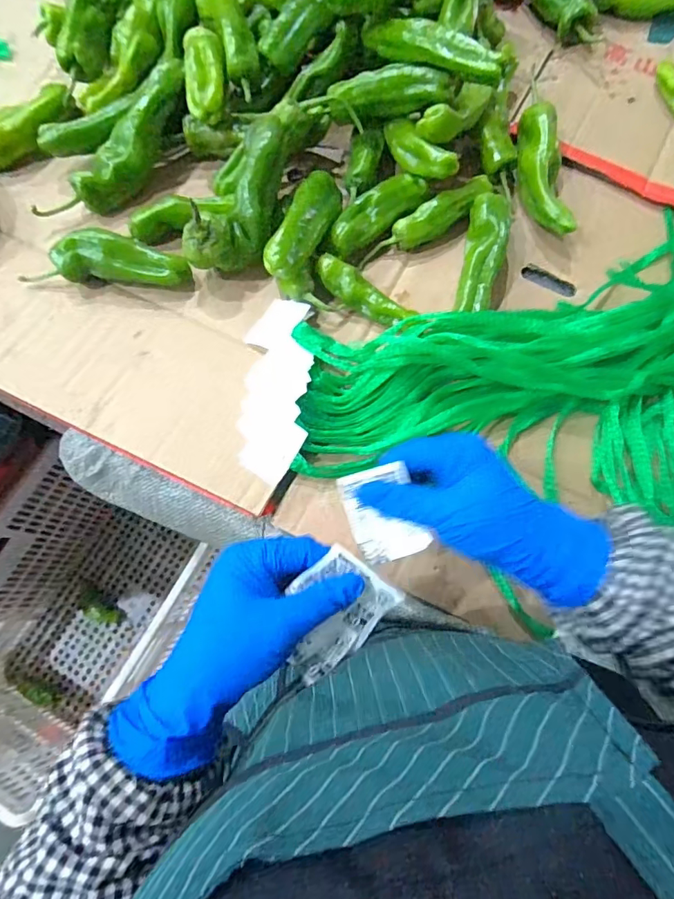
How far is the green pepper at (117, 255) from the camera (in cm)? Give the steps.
Opposite edges: (19, 277), (192, 286)
Real size: about 17.1 cm
Size in pixels = sqrt((192 - 19)^2 + (286 - 277)^2) = 173 px
Focal length: about 490 px
Depth = focal length * real size / size in pixels = 490 * 17.1 / 173 = 48.4 cm
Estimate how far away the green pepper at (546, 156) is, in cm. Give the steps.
Opposite edges: (533, 94), (559, 236)
Real size: about 15.7 cm
Size in pixels = sqrt((559 - 533)^2 + (236 - 94)^2) = 144 px
Depth = focal length * real size / size in pixels = 490 * 15.7 / 144 = 53.4 cm
